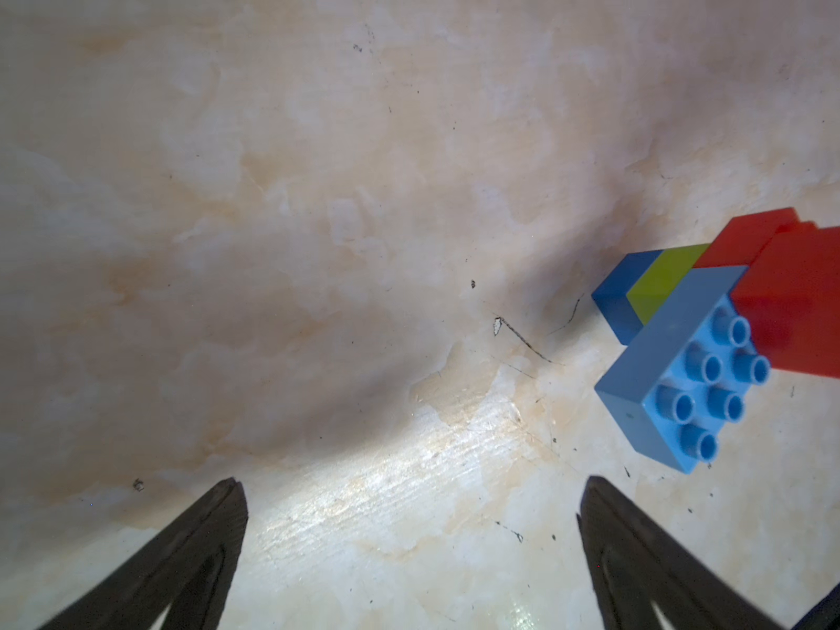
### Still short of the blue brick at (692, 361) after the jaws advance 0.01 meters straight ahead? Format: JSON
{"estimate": true}

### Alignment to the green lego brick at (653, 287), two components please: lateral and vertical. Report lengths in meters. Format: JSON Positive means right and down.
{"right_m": 0.105, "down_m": -0.025}

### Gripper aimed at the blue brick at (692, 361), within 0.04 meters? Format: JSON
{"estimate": false}

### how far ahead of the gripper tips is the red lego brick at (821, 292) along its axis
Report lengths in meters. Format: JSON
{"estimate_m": 0.029}

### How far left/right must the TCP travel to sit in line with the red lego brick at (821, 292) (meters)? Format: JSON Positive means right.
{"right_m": 0.120}

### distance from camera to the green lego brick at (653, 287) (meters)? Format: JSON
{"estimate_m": 0.151}

